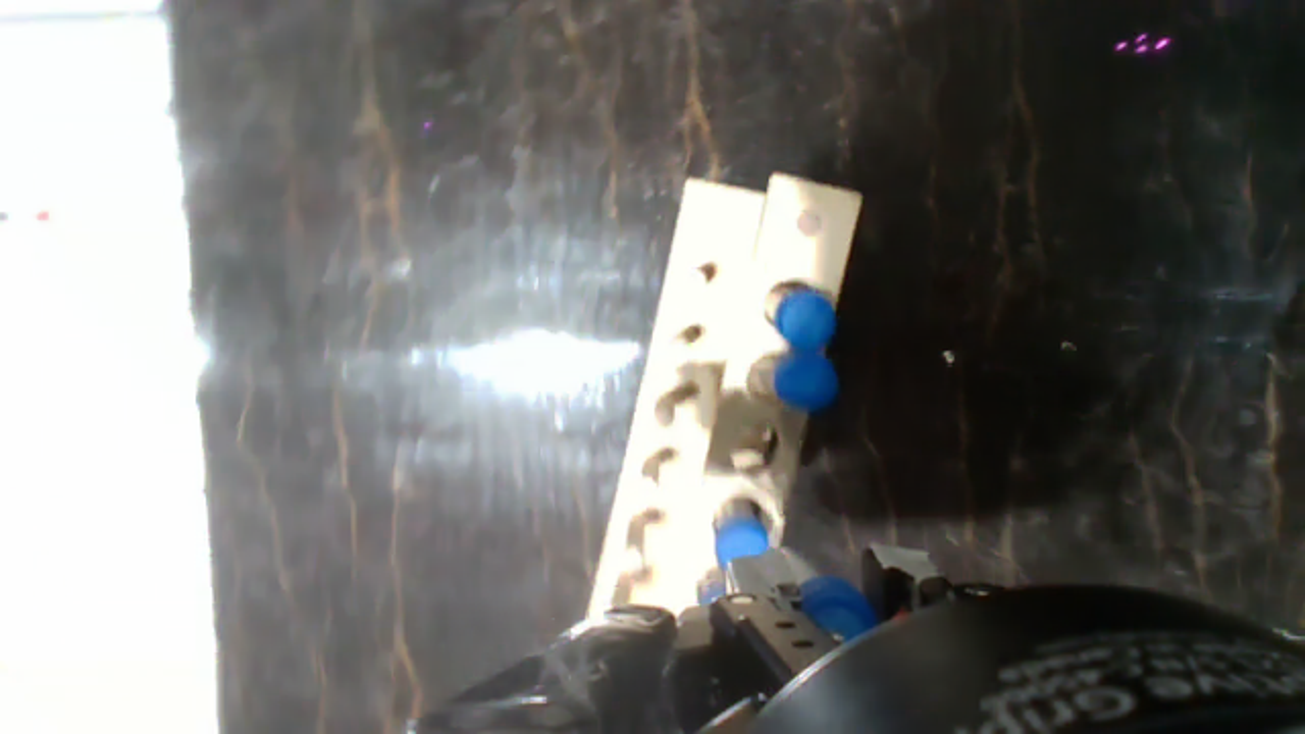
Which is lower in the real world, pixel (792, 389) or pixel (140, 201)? pixel (140, 201)
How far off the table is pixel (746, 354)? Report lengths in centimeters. ~8.1 centimetres
